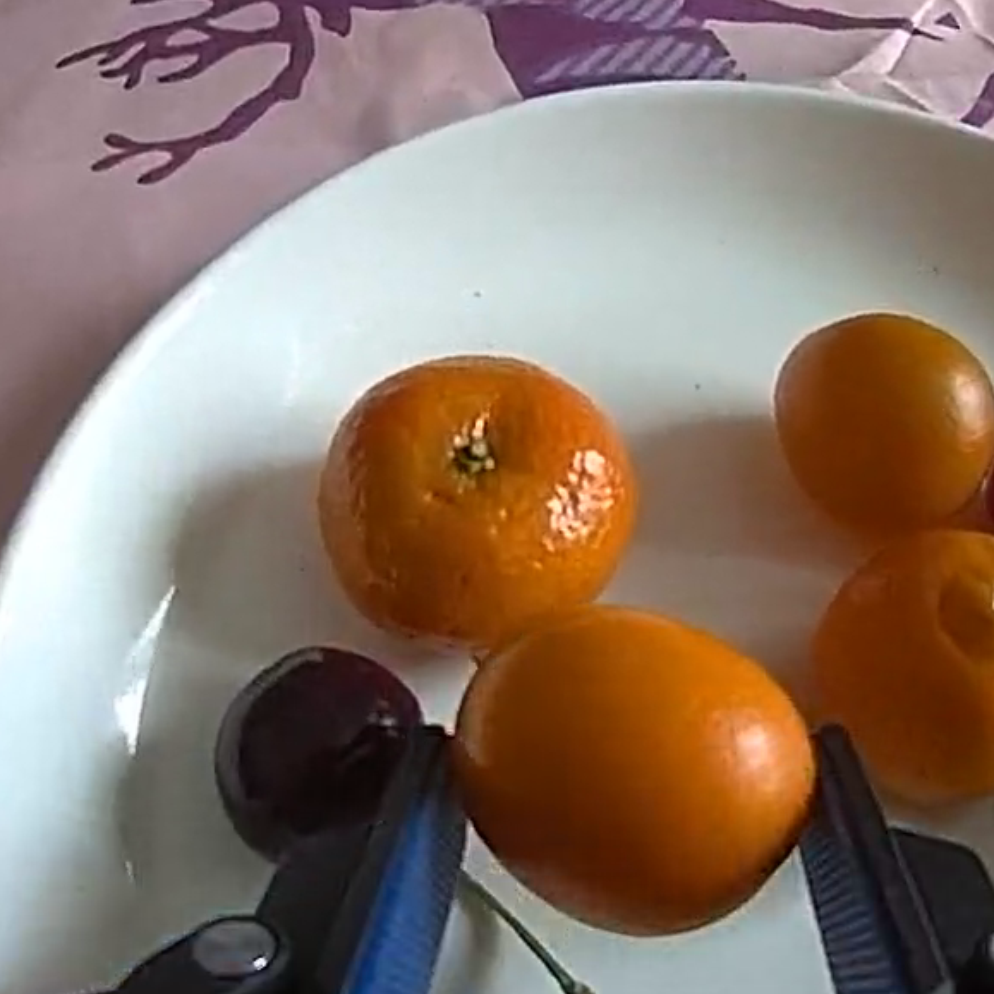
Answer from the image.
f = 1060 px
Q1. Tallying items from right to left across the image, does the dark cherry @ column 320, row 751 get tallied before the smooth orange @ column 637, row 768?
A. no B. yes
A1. A. no

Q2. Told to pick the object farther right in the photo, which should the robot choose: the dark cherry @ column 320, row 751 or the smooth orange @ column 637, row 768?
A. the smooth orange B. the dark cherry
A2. A. the smooth orange

